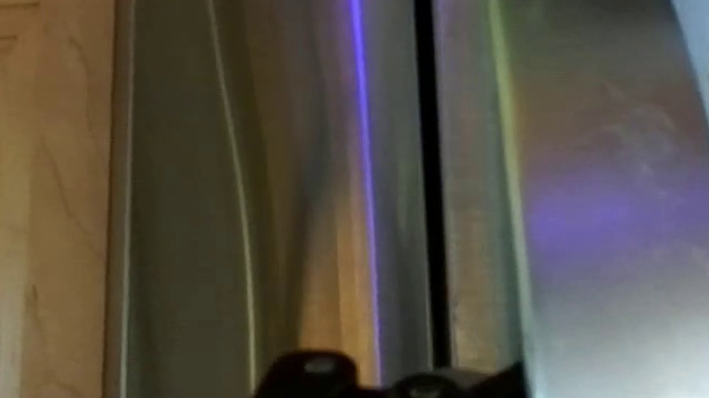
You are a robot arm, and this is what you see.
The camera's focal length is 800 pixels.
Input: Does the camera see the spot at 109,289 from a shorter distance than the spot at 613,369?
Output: No
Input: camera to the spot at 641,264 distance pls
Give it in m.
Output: 0.130 m
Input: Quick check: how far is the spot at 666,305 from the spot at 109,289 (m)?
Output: 0.210 m
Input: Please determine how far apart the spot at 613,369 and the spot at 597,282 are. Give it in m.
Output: 0.015 m
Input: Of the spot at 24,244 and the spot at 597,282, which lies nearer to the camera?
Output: The spot at 597,282
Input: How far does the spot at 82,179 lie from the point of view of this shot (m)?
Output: 0.304 m
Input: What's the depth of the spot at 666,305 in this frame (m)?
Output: 0.126 m
